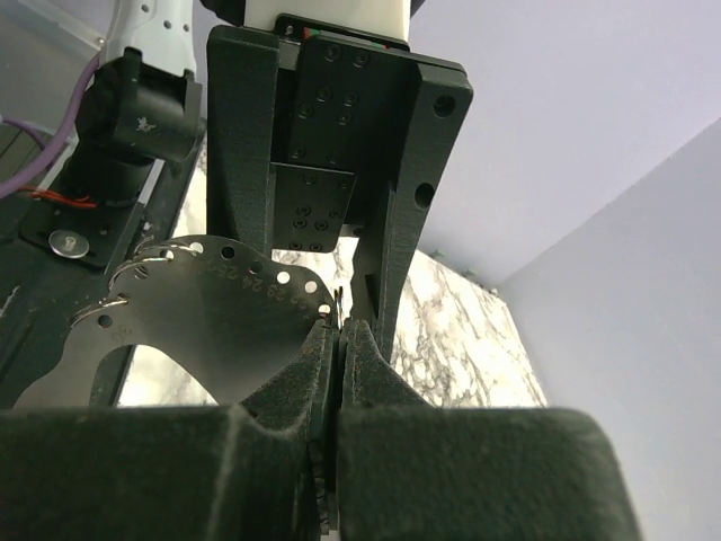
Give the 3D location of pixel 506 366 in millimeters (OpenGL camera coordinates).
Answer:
(258, -168, -797)

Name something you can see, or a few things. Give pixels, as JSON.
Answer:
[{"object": "thin ring", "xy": [338, 307]}]

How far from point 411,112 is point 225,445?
5.50 inches

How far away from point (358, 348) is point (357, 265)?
0.286 feet

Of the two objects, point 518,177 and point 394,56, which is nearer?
point 394,56

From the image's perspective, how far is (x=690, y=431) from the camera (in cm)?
63.7

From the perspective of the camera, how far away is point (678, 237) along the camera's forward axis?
754 mm

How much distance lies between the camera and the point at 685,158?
2.617 ft

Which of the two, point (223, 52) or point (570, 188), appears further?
point (570, 188)

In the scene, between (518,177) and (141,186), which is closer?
(141,186)

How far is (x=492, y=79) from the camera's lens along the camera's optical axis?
691 mm

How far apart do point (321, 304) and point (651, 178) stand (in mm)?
908

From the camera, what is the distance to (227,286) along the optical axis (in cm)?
14.5

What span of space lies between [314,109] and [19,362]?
29.4cm

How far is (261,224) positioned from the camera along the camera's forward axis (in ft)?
0.498

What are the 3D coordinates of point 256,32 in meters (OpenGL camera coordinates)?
(-0.033, 0.074, -0.135)

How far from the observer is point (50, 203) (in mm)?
386

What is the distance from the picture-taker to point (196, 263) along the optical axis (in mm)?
142
